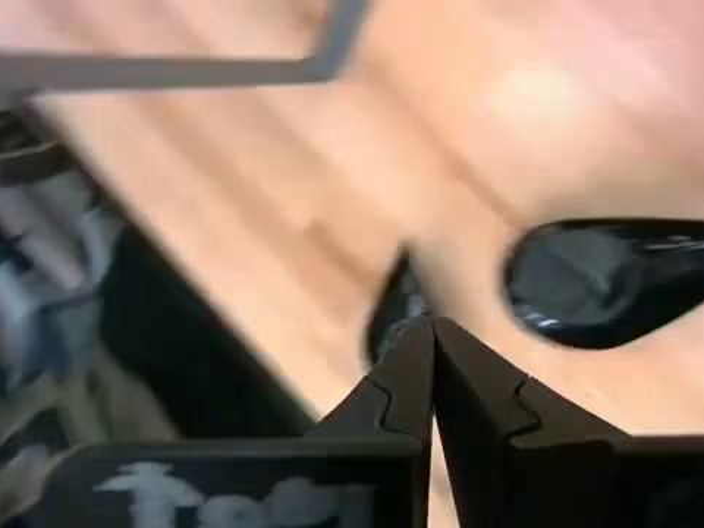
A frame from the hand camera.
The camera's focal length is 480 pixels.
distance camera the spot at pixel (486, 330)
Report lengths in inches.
7.7
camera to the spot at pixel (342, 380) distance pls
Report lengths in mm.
259
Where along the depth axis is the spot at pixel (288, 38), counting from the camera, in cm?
20.8
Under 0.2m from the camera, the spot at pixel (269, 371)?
No.
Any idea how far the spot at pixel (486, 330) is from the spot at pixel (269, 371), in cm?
15.3
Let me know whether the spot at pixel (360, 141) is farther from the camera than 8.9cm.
Yes.
